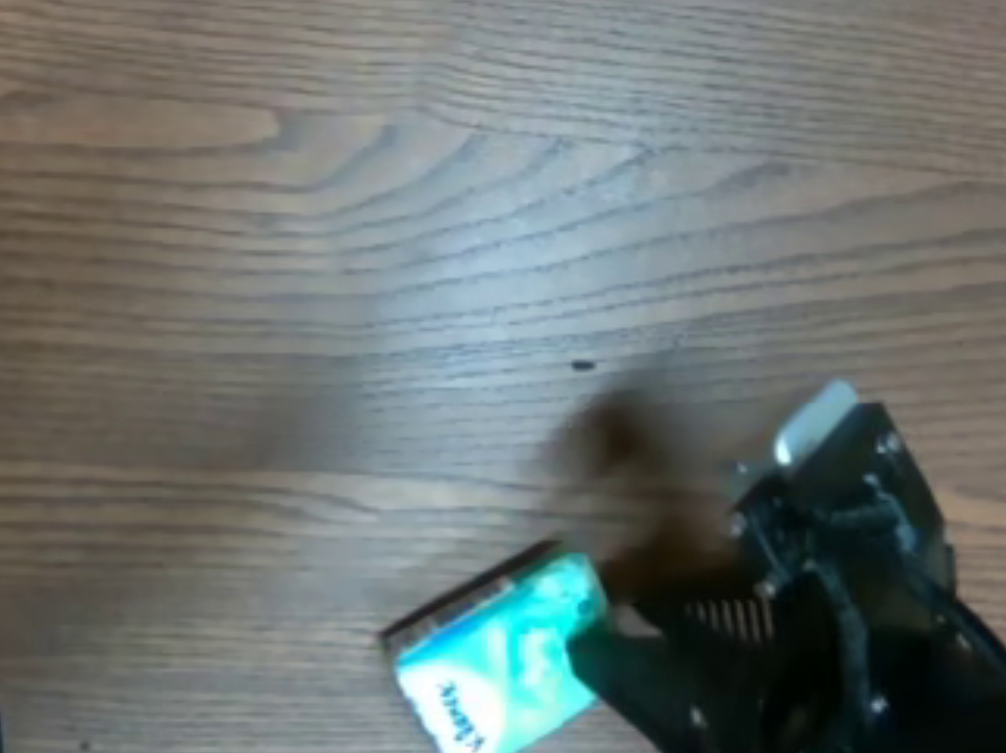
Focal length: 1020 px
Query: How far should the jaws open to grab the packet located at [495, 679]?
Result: 7.4 cm
